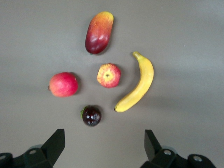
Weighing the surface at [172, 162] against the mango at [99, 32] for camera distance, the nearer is the surface at [172, 162].
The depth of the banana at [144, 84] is 388 millimetres.
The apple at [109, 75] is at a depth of 367 millimetres.
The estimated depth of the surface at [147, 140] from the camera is 139 millimetres.
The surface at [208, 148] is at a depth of 451 millimetres.
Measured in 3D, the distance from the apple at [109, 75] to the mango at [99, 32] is 116 millimetres.
